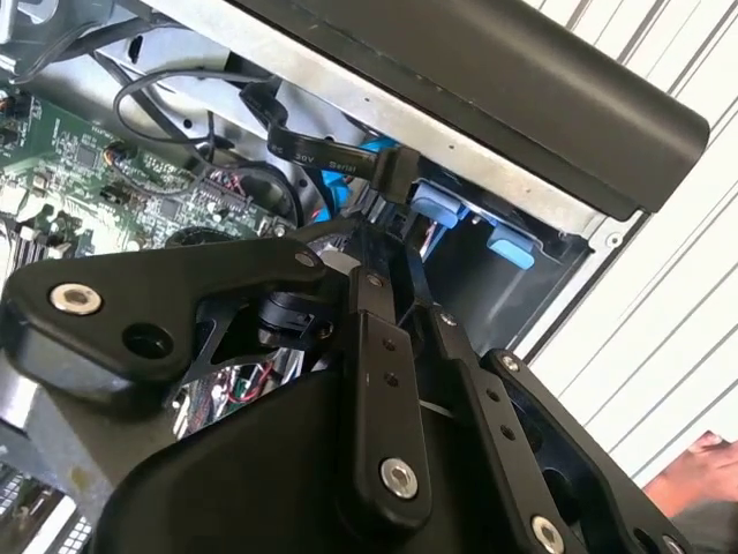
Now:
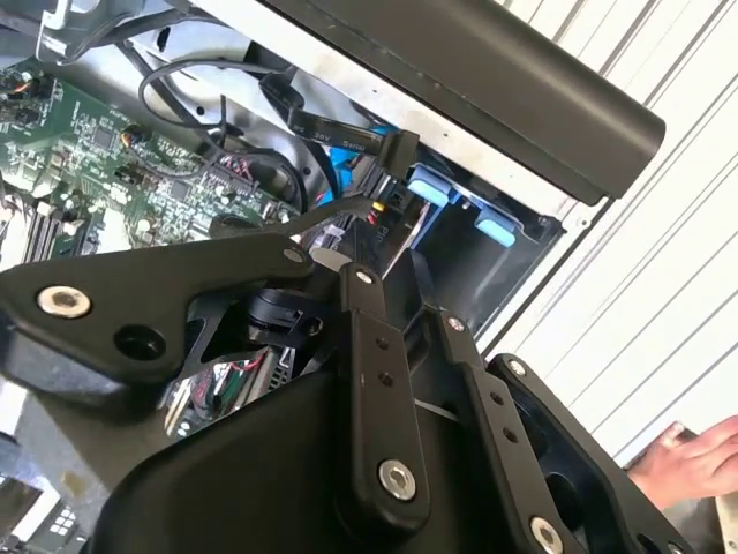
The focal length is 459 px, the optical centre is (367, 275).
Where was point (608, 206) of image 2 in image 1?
[642, 221]
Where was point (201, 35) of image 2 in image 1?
[176, 43]
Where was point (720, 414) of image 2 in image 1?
out of view
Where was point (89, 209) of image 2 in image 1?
[76, 231]
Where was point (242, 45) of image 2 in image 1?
[222, 53]
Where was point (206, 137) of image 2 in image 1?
[194, 152]
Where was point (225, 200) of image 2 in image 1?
[217, 217]
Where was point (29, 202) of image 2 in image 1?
[12, 227]
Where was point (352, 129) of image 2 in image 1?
[340, 148]
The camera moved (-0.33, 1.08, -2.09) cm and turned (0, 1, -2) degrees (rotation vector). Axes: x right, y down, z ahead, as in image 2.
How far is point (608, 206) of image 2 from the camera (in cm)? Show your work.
Match in image 1: (642, 221)
Lens distortion: small
Corrected for the turn = (642, 221) rotated by (0, -1, 2) degrees = (633, 231)
Parallax in x = 633 - 608 = 25 px
Pixels from centre = 633 - 367 = 266 px
Depth = (focal length * move right - pixels from centre * move ahead) / parallax = (459 * (-0.33) - 266 * (-2.09)) / 25 = (-151.47 - (-555.94)) / 25 = 404.47 / 25 = 16.2 cm
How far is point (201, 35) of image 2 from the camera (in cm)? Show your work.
Match in image 1: (176, 43)
Lens distortion: small
Corrected for the turn = (176, 43) rotated by (0, -1, 2) degrees = (175, 35)
Parallax in x = 175 - 201 = -26 px
Pixels from centre = 175 - 367 = -192 px
Depth = (focal length * move right - pixels from centre * move ahead) / parallax = (459 * (-0.33) - (-192) * (-2.09)) / (-26) = (-151.47 - 401.28) / (-26) = -552.75 / (-26) = 21.3 cm
